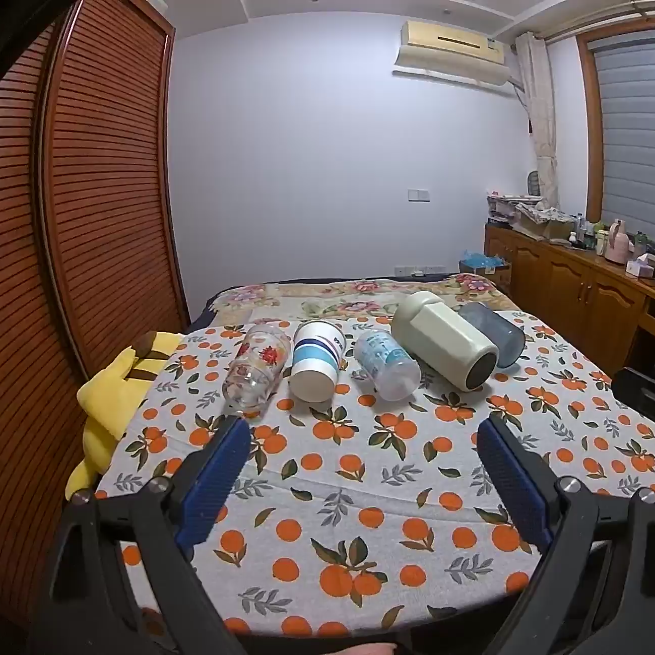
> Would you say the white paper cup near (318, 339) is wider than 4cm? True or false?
true
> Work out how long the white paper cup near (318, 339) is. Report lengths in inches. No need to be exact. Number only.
4
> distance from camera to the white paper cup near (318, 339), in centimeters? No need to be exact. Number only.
37
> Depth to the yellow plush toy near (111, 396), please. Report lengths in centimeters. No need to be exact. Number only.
42
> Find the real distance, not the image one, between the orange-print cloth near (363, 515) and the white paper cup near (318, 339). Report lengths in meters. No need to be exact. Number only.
0.21
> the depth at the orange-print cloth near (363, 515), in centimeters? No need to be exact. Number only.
22
